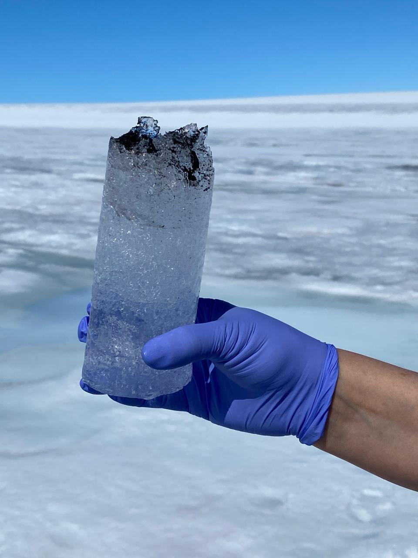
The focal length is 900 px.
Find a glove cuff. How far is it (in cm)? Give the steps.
Location: (321, 400)
Endpoints: (308, 444), (335, 348)
Size in the image = √((335 - 308)² + (444 - 348)²) = 100 px
Physical size ≈ 7.2 cm
Distance = focal length × physical size / size in the image = 900 × 7.2 / 100 = 64.8 cm
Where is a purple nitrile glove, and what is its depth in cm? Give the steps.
Location: (244, 372)
Endpoints: (79, 334), (332, 392)
Size in the image = √((332 - 79)² + (392 - 334)²) = 260 px
Physical size ≈ 18.9 cm
Distance = focal length × physical size / size in the image = 900 × 18.9 / 260 = 65.4 cm
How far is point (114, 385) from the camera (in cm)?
59.6
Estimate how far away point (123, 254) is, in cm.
57.2
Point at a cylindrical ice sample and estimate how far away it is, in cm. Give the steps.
Location: (147, 255)
Endpoints: (125, 396), (167, 132)
Size in the image = √((167 - 125)² + (396 - 132)²) = 267 px
Physical size ≈ 17.0 cm
Distance = focal length × physical size / size in the image = 900 × 17.0 / 267 = 57.3 cm
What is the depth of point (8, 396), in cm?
84.2
